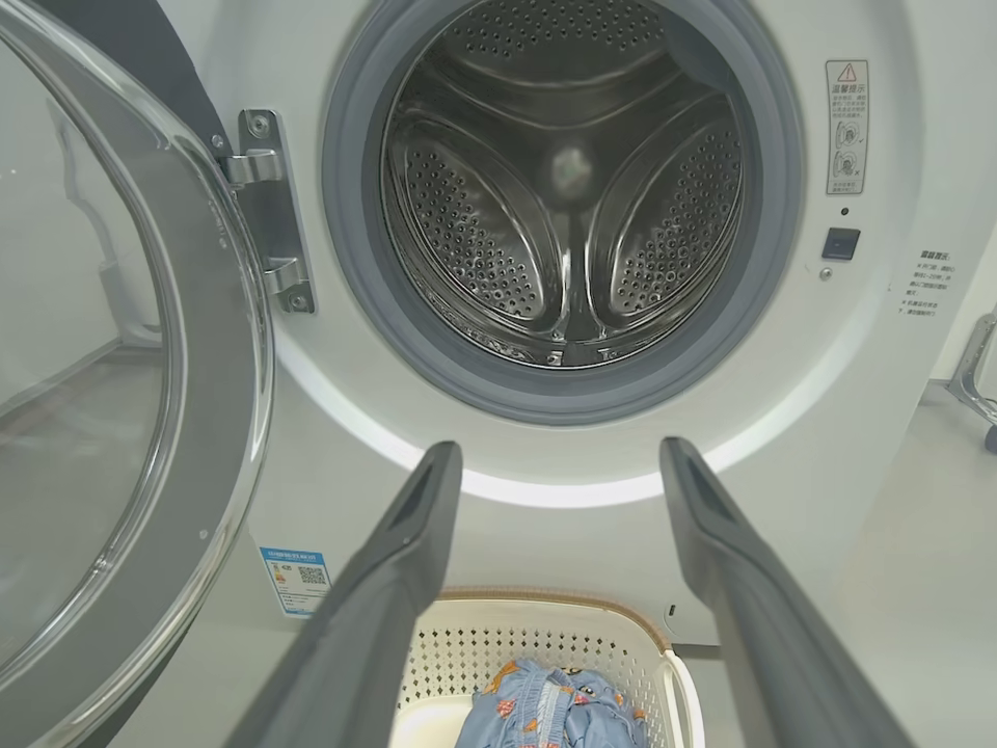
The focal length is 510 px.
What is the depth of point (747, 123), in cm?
32.5
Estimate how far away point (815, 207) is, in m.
0.344
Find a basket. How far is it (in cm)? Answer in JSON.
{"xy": [483, 626], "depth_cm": 48.1}
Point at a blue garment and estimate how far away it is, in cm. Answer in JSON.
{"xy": [547, 708], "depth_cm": 42.6}
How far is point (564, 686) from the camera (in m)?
0.467
